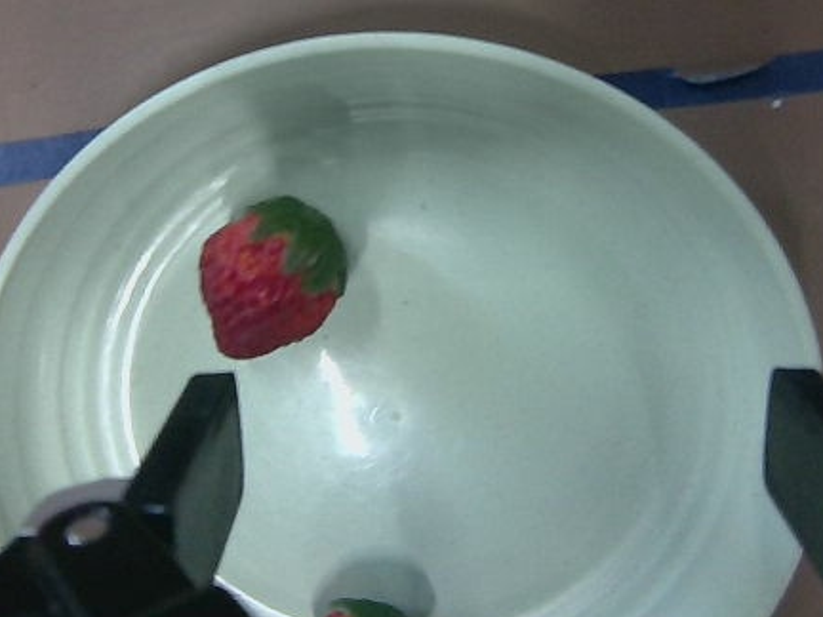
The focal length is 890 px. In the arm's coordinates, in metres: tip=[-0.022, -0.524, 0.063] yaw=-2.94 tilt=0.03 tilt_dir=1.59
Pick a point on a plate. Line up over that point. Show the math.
Plate: at (509, 444)
Where the gripper would land: (493, 285)
Offset right in the picture ≈ 0.005 m
Offset up in the picture ≈ -0.043 m
Picture right, in the arm's axes = (cos(yaw), sin(yaw)) = (cos(-2.94), sin(-2.94)) = (-0.980, -0.200)
Picture up, in the arm's axes = (-sin(yaw), cos(yaw)) = (0.200, -0.980)
Move = offset right · picture right + offset up · picture up = 0.005 · (-0.980, -0.200) + (-0.043) · (0.200, -0.980) = (-0.013, 0.041) m
Goal = tip + move = (-0.022, -0.524) + (-0.013, 0.041) = (-0.035, -0.483) m
Distance to move = √((-0.013)² + 0.041²) = 0.043 m
Lined up already (within 0.02 m)? 0.043 ≥ 0.02, so no
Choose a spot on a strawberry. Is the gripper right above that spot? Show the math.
Strawberry: at (273, 265)
Where the gripper would land: (493, 285)
Offset right in the picture ≈ -0.047 m
Offset up in the picture ≈ 0.013 m
Picture right, in the arm's axes = (cos(yaw), sin(yaw)) = (cos(-2.94), sin(-2.94)) = (-0.980, -0.200)
Picture up, in the arm's axes = (-sin(yaw), cos(yaw)) = (0.200, -0.980)
Move = offset right · picture right + offset up · picture up = -0.047 · (-0.980, -0.200) + 0.013 · (0.200, -0.980) = (0.049, -0.003) m
Goal = tip + move = (-0.022, -0.524) + (0.049, -0.003) = (0.027, -0.527) m
Distance to move = √(0.049² + (-0.003)²) = 0.049 m
Lined up (within 0.02 m)? 0.049 ≥ 0.02, so no
